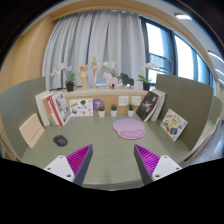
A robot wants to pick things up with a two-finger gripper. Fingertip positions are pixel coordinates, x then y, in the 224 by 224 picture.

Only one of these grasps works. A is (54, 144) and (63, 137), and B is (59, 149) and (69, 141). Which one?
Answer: A

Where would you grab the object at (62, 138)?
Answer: [[58, 147], [67, 139]]

